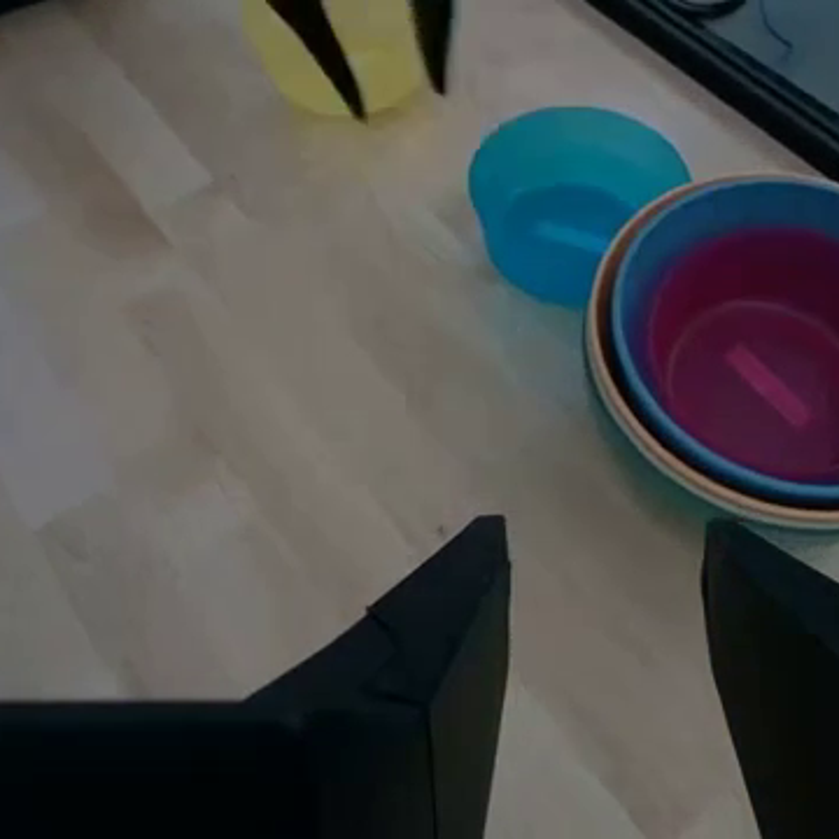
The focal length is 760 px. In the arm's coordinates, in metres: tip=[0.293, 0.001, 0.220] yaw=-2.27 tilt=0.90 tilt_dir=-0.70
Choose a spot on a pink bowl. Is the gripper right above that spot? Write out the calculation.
Pink bowl: at (788, 350)
Spot straight below the gripper: (544, 759)
Offset right in the picture ≈ 0.122 m
Offset up in the picture ≈ 0.183 m
Picture right, in the arm's axes = (cos(yaw), sin(yaw)) = (cos(-2.27), sin(-2.27)) = (-0.644, -0.765)
Picture up, in the arm's axes = (-sin(yaw), cos(yaw)) = (0.765, -0.644)
Move = offset right * picture right + offset up * picture up = 0.122 * (-0.644, -0.765) + 0.183 * (0.765, -0.644) = (0.061, -0.211) m
Target = tip + move = (0.293, 0.001) + (0.061, -0.211) = (0.354, -0.210) m
Length of the move = sqrt(0.061^2 + (-0.211)^2) = 0.220 m
Lined up (within 0.02 m)? 0.220 >= 0.02, so no
